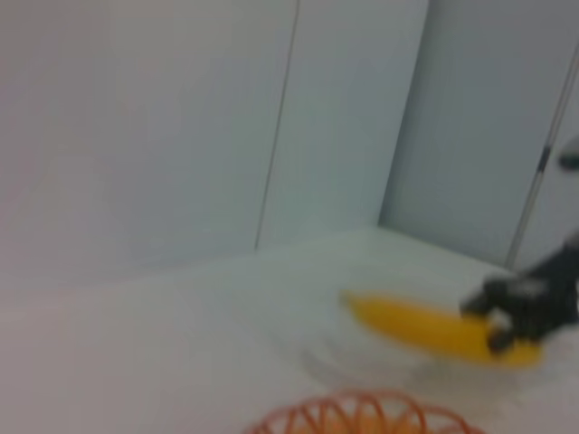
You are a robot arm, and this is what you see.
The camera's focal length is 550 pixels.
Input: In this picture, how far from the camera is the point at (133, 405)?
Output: 15.9 inches
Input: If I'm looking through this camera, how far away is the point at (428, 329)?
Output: 17.6 inches
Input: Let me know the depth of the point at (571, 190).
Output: 39.4 inches
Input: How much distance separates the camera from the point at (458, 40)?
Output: 42.7 inches
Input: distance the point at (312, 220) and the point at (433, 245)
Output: 13.8 inches
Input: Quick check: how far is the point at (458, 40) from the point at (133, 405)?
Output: 37.4 inches
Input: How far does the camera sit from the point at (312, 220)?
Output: 36.6 inches
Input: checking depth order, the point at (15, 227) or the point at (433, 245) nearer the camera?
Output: The point at (15, 227)
